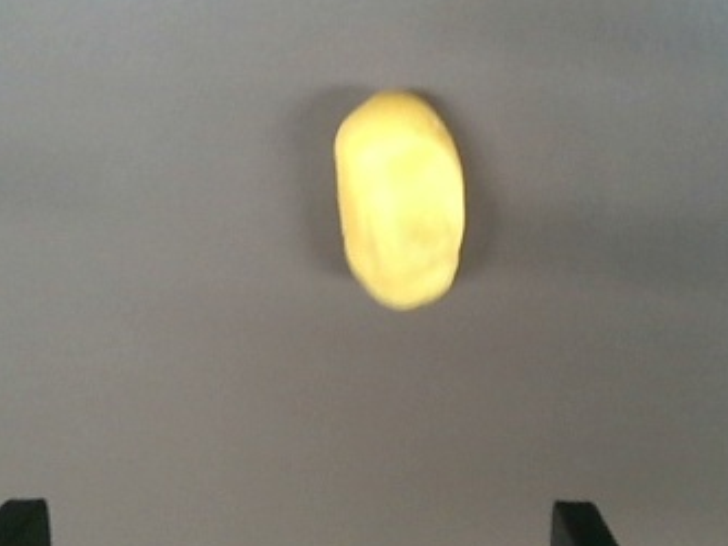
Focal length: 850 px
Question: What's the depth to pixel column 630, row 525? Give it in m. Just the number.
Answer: 0.454

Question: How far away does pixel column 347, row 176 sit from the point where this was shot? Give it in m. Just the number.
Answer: 0.345

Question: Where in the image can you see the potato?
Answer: column 397, row 196

